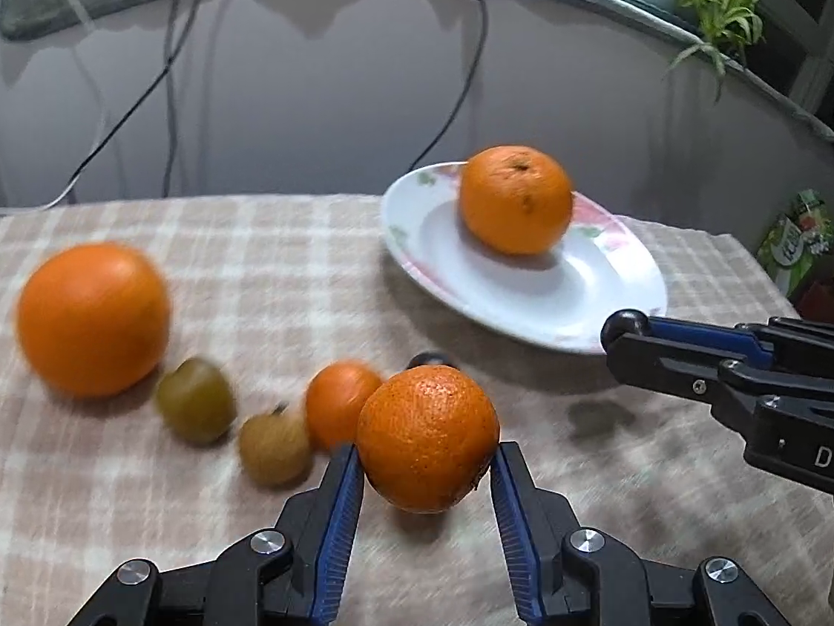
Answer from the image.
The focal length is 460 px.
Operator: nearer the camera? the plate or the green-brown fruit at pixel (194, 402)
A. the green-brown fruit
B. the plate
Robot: A. the green-brown fruit
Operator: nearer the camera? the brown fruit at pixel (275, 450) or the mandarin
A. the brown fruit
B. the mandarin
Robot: B. the mandarin
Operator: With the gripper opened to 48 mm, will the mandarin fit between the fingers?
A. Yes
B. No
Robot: A. Yes
